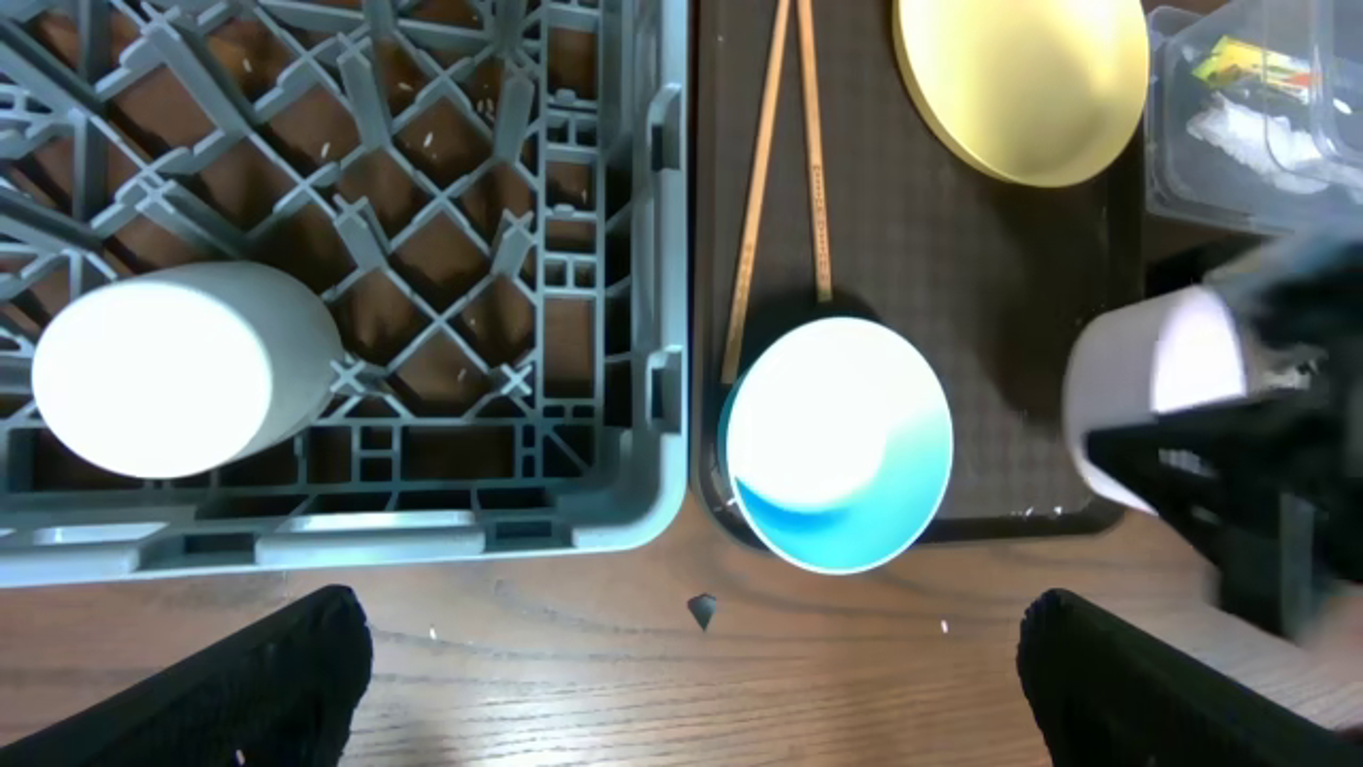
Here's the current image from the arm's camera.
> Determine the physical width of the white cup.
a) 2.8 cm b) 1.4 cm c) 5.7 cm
c
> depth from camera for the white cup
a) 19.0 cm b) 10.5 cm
a
